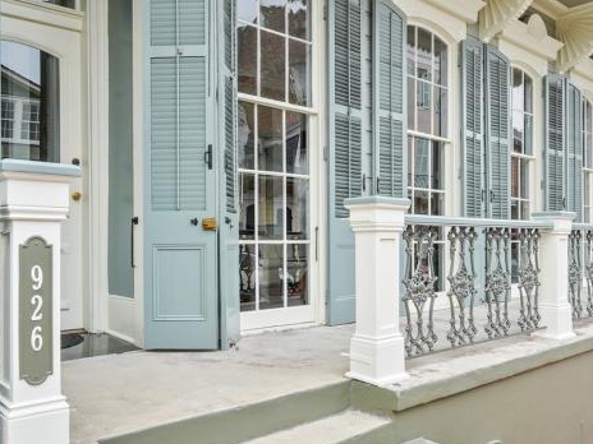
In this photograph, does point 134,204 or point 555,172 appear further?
point 555,172

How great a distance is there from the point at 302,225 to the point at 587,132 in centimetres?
566

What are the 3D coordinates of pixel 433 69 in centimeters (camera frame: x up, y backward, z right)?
(157, -549, 141)

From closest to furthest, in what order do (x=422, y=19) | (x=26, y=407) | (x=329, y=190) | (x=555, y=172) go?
(x=26, y=407), (x=329, y=190), (x=422, y=19), (x=555, y=172)

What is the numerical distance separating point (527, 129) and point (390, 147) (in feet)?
9.20

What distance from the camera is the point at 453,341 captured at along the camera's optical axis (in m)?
3.31

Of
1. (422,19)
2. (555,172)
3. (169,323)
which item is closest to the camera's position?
(169,323)

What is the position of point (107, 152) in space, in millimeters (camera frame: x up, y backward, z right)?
(502, -3852, -1357)

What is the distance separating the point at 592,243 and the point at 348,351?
2715 millimetres

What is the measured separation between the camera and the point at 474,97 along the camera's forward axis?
226 inches

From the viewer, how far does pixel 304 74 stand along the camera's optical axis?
4317mm

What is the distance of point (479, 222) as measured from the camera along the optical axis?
3297 millimetres

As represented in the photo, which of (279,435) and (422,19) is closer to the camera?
(279,435)

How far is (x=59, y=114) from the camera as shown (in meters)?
3.81

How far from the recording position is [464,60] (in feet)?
18.4

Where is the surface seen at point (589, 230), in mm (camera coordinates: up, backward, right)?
(-69, -4498, 2455)

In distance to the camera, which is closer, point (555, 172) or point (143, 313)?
point (143, 313)

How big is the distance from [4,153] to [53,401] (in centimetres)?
245

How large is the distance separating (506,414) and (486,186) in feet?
10.3

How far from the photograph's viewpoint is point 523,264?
3843 millimetres

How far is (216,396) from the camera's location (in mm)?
2391

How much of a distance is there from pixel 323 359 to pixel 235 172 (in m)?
1.35

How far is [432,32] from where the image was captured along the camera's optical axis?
5.42m
